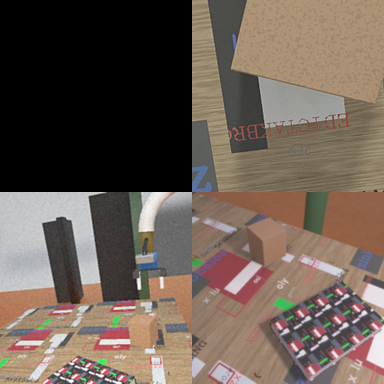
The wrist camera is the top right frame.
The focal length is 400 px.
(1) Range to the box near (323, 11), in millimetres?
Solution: It's roughly 180 millimetres from the lens.
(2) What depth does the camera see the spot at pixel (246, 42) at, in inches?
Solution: It's roughly 7.1 inches from the lens.
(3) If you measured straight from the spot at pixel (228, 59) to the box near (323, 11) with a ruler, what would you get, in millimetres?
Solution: Looks like 104 millimetres.
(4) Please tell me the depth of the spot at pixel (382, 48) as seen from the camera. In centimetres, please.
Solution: The camera is 18.6 centimetres from the spot at pixel (382, 48).
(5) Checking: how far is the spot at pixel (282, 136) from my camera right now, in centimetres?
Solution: That's 28.0 centimetres.
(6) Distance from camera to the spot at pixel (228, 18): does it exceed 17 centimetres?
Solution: yes
